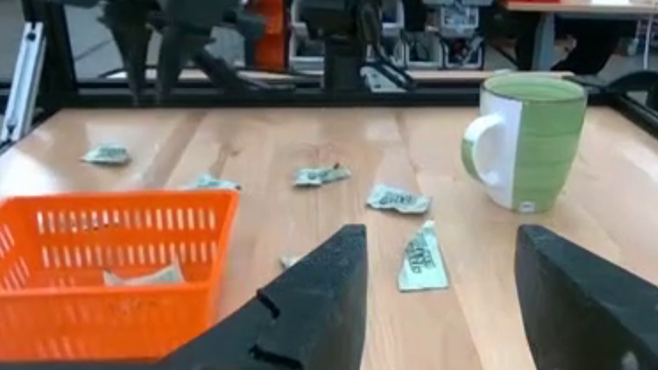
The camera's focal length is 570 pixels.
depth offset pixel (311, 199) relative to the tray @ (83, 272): 10 centimeters
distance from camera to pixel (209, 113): 73 centimeters
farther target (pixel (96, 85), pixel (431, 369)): Pixel (96, 85)
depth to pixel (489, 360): 33 centimeters
